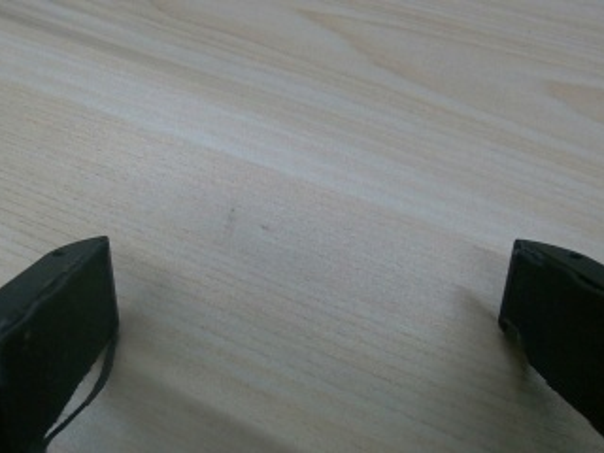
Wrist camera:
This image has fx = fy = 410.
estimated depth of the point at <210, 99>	130 mm.
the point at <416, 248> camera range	111 mm.
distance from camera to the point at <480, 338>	101 mm.
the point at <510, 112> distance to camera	135 mm.
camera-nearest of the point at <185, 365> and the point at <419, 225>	The point at <185, 365>.
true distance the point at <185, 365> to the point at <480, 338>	70 mm.
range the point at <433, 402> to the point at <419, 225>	45 mm.
